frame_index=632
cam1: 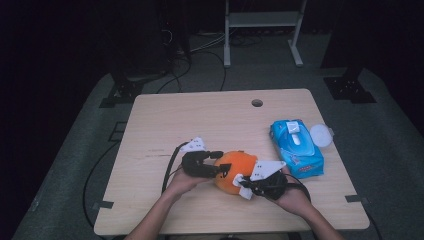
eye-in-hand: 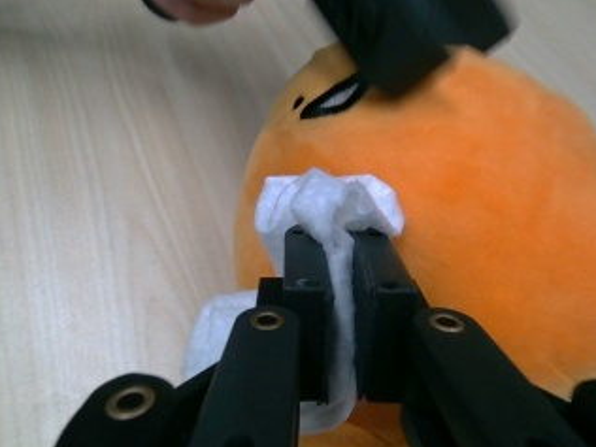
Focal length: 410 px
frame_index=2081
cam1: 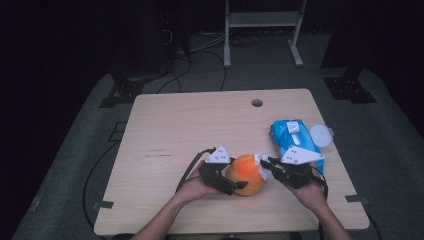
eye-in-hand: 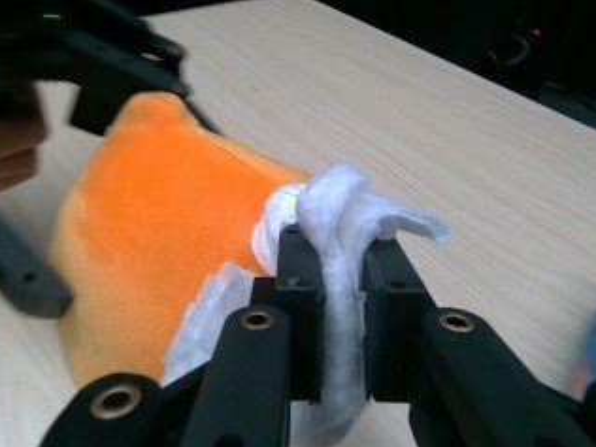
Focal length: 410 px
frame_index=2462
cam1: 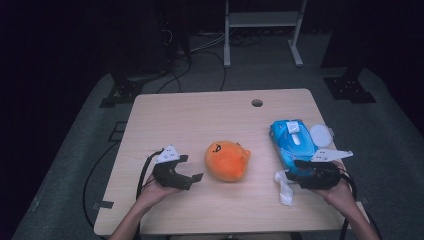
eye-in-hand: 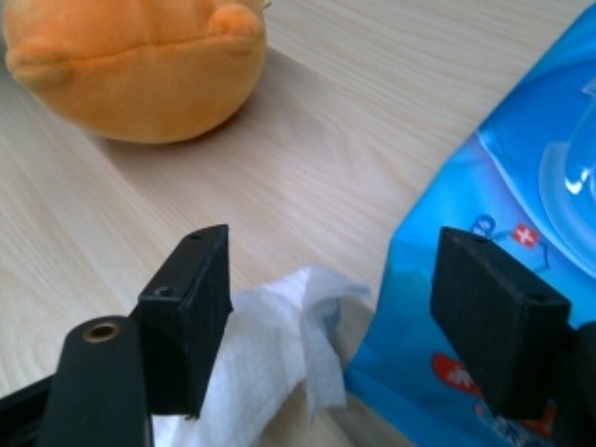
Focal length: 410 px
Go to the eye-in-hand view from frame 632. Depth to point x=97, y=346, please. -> About 16.1 centimetres.
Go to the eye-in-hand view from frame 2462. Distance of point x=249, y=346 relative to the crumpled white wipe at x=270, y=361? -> About 0.8 centimetres.
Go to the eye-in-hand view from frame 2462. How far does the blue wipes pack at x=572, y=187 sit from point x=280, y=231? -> About 11.9 centimetres apart.
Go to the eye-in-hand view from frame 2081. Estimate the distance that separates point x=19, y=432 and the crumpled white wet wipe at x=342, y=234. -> 18.3 centimetres
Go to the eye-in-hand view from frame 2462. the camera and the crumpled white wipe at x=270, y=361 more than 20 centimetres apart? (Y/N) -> N.
